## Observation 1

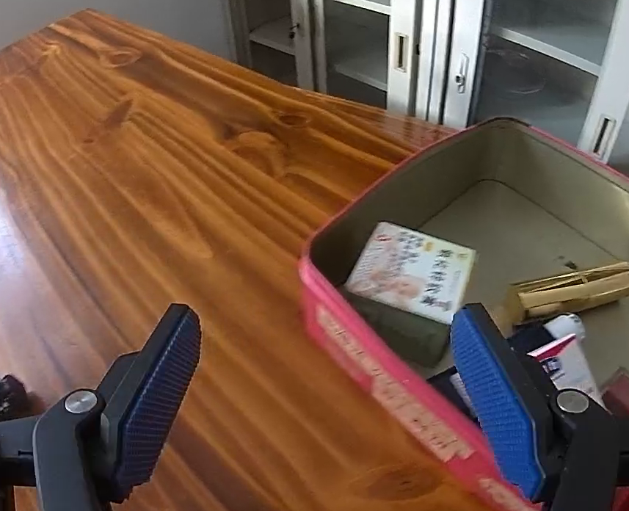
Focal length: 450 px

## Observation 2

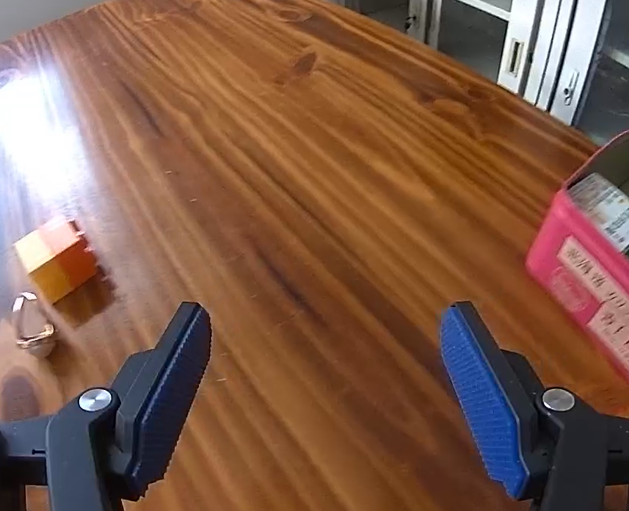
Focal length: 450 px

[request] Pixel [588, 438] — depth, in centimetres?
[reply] 6.5 cm
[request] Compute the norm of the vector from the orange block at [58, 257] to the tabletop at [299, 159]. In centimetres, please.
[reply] 18.1 cm
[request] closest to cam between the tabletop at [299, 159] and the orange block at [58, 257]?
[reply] the orange block
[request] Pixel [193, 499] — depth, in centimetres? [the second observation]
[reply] 17.8 cm
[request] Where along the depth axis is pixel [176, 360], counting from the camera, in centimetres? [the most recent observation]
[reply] 9.5 cm
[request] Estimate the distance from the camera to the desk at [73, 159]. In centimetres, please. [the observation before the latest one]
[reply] 34.8 cm
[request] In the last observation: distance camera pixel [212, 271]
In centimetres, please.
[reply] 25.9 cm
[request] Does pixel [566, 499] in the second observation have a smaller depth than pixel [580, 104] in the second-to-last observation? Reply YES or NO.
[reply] YES
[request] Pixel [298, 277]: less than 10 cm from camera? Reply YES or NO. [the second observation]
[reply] NO
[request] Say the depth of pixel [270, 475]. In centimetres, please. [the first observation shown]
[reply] 18.9 cm
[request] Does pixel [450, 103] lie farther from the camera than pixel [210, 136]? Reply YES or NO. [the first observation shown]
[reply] YES
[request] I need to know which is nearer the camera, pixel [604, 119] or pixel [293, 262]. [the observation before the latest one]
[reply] pixel [293, 262]
